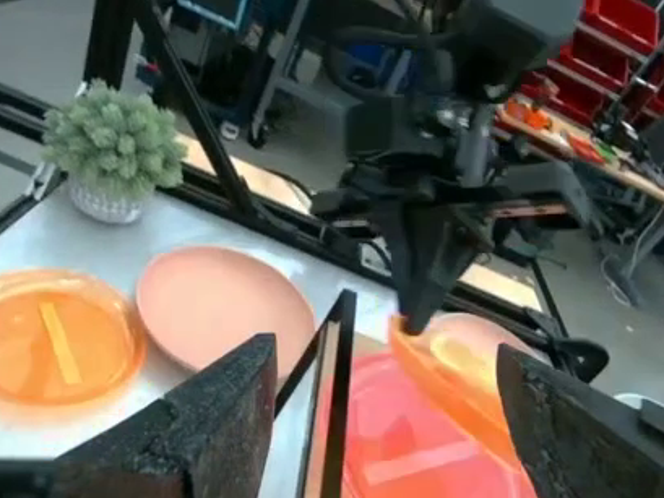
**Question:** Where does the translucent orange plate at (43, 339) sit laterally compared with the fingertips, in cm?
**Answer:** Left 25.2 cm

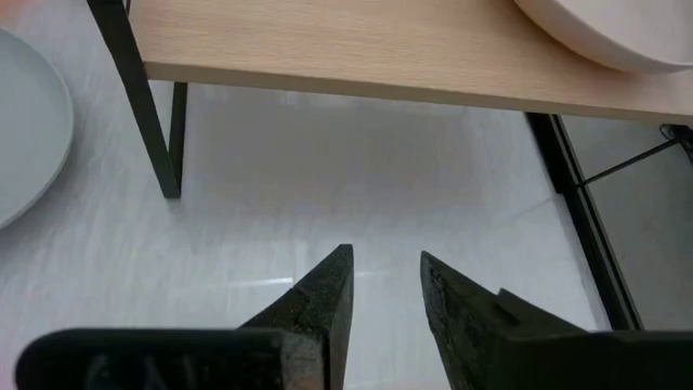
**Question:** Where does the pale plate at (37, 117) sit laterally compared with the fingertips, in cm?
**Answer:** Left 23.5 cm

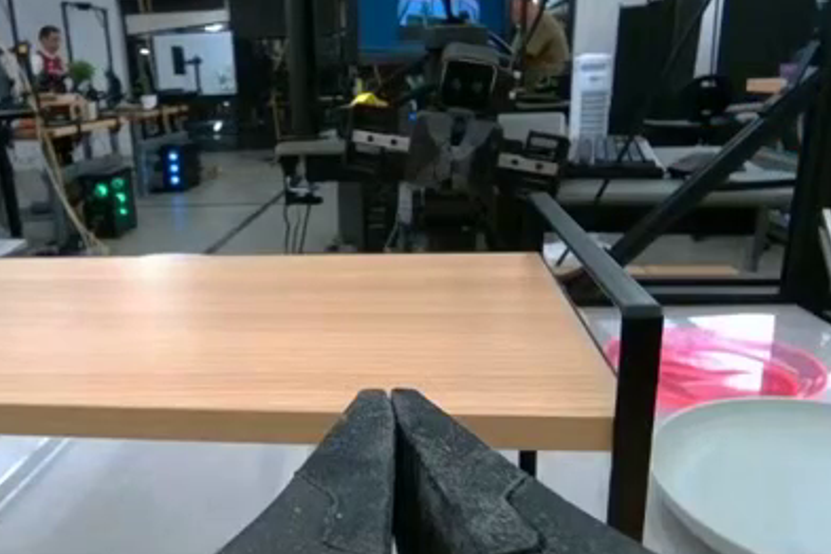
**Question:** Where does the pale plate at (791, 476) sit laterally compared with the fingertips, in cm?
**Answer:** Right 27.0 cm

